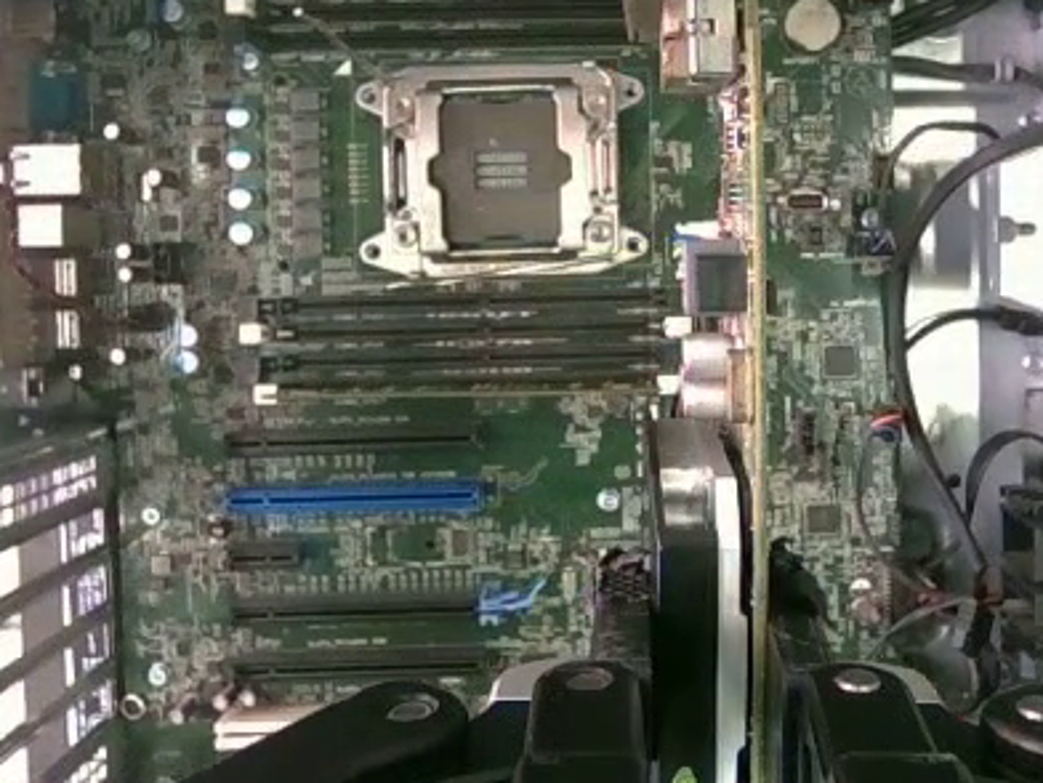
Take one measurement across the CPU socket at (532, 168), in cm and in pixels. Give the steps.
Actual size: about 8.3 cm
Edge pixels: (384, 174), (615, 166)
Size in the image = sqrt((615 - 384)^2 + (174 - 166)^2) = 231 px
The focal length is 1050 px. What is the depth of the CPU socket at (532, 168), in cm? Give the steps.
Depth = focal length * actual size / size in the image = 1050 * 8.3 / 231 = 37.7 cm
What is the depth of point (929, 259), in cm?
39.7
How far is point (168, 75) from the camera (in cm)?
37.4
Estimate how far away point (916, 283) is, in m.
0.40
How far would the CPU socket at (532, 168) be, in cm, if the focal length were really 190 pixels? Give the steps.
Depth = focal length * actual size / size in the image = 190 * 8.3 / 231 = 6.8 cm
